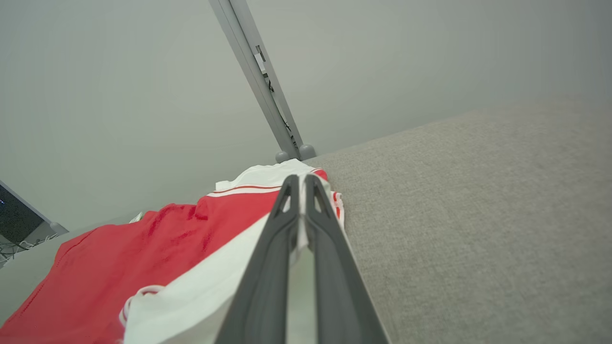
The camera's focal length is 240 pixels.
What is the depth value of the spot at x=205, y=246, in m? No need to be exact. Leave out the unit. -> 0.24
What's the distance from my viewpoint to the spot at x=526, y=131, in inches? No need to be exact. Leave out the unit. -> 9
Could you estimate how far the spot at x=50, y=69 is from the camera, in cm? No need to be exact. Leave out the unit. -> 52
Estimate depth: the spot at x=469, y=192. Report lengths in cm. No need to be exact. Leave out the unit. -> 19
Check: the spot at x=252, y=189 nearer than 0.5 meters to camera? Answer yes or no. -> yes
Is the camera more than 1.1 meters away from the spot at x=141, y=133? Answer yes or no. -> no
